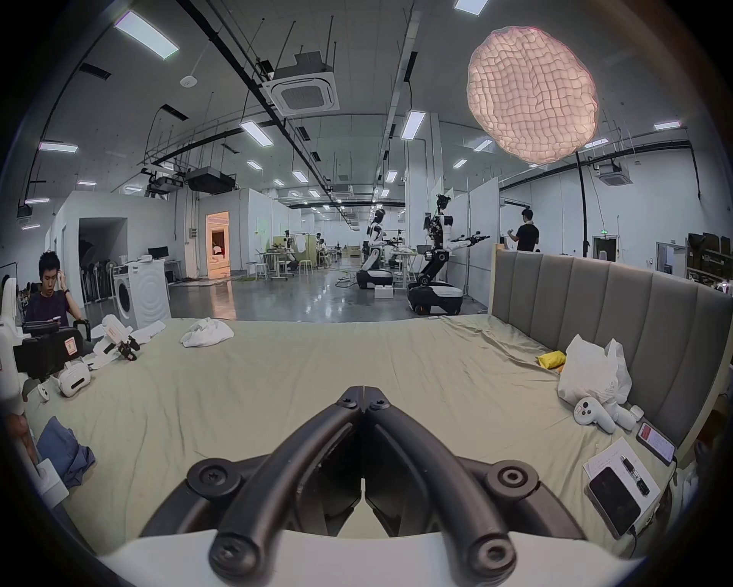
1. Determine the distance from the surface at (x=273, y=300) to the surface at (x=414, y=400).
Just about 3.67 m.
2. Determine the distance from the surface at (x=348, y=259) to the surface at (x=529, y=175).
Just about 6.86 m.
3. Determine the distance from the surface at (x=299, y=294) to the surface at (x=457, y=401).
Just about 3.91 m.
